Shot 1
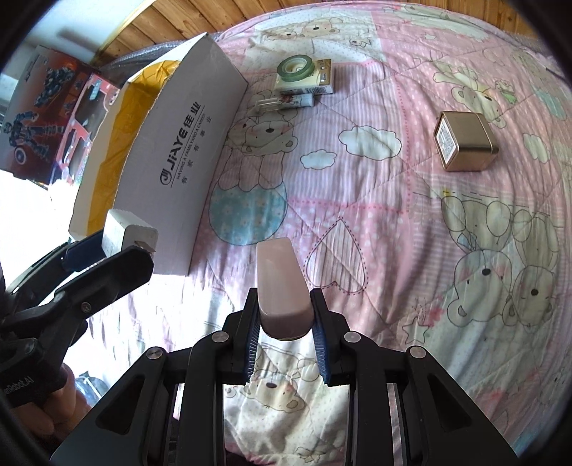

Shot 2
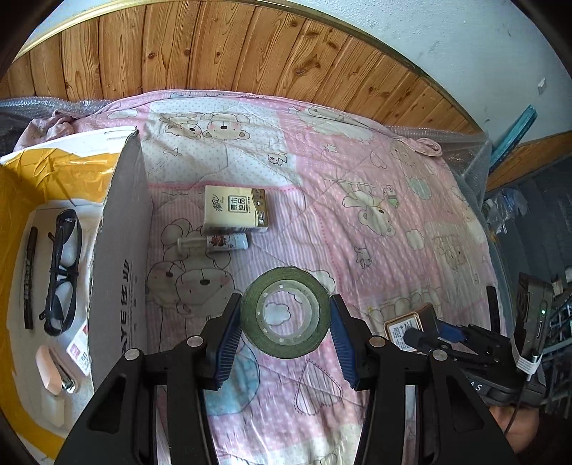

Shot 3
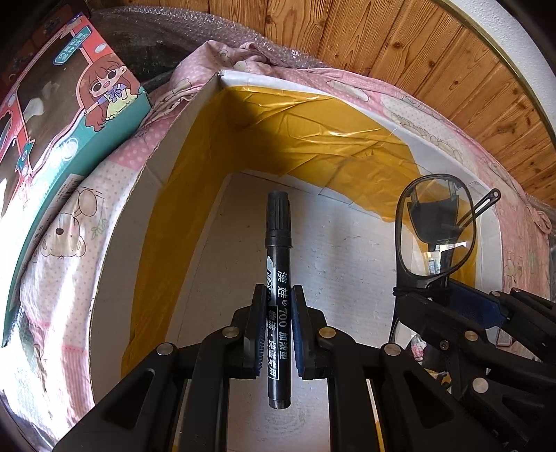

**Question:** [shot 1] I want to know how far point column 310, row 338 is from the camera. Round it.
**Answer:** 20 cm

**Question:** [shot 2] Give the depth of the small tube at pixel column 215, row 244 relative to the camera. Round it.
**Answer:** 24 cm

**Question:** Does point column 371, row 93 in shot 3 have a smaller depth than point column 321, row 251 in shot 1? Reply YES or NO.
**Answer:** NO

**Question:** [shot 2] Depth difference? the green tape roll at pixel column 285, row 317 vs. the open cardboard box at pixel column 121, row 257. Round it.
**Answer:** 11 cm

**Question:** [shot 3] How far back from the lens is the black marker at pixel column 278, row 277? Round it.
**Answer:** 11 cm

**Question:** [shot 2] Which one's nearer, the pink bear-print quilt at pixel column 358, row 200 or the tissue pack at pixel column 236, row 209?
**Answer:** the tissue pack

